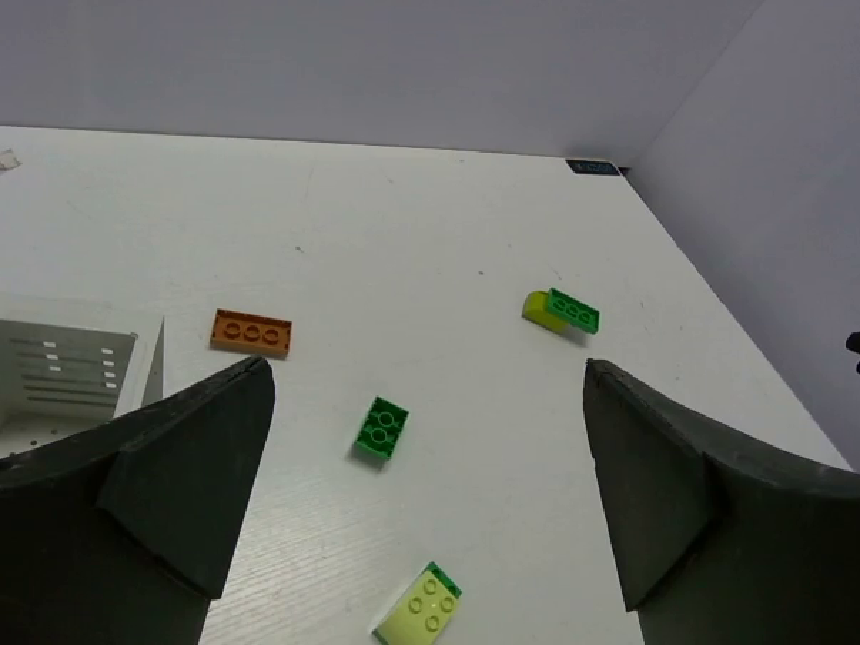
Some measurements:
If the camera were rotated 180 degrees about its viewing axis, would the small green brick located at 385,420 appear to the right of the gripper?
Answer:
yes
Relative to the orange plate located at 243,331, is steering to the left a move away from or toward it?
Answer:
toward
